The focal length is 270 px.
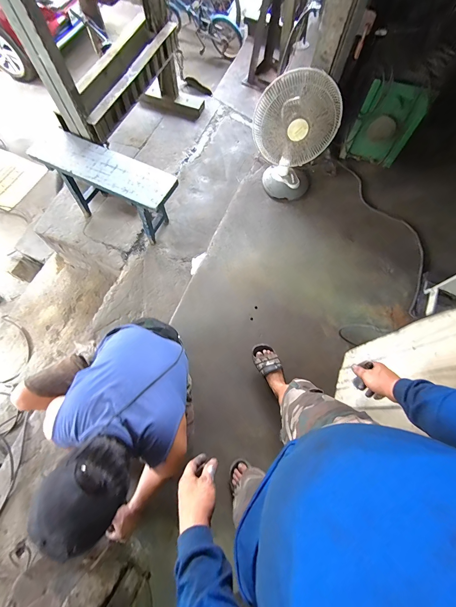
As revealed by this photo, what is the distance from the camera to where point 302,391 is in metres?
0.811

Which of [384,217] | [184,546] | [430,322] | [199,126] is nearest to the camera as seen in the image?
[184,546]

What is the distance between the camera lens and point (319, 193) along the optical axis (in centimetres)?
170.9

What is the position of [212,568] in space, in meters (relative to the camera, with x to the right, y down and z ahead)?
(-0.022, 0.374, 0.384)

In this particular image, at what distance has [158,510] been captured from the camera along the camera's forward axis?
109.9cm

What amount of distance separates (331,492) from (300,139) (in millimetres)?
1474

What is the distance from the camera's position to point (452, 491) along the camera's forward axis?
210 mm

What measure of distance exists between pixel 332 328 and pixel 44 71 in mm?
1892

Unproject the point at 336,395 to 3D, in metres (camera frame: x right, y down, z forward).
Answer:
(0.508, 0.432, 1.272)

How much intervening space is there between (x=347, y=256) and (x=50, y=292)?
2.228 meters

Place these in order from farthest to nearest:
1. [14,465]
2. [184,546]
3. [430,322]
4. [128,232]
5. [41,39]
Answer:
1. [128,232]
2. [14,465]
3. [41,39]
4. [430,322]
5. [184,546]

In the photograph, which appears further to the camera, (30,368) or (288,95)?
(30,368)

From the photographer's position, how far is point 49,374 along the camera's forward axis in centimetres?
107.0

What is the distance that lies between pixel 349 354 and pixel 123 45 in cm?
238.7

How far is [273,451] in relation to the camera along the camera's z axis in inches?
48.29

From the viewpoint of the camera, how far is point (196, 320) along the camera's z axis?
4.789 ft

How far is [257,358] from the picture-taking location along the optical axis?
129.5 centimetres

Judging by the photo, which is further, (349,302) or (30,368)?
(30,368)

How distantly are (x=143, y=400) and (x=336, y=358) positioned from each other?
3.230 ft

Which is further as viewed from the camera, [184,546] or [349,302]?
[349,302]

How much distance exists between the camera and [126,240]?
6.094ft

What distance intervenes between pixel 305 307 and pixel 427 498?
128.6 centimetres

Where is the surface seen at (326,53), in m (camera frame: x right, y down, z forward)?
(0.469, -1.197, 1.303)
